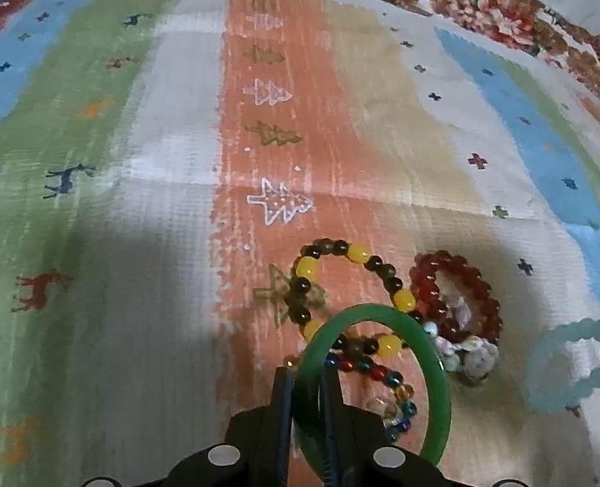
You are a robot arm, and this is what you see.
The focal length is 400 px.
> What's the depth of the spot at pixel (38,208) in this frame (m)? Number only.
0.214
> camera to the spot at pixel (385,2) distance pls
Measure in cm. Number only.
57.7
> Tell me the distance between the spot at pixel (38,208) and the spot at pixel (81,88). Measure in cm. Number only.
13.8
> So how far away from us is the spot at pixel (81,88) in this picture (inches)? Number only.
11.5
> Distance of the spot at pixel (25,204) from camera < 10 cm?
no
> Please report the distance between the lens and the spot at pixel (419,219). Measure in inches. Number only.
11.3
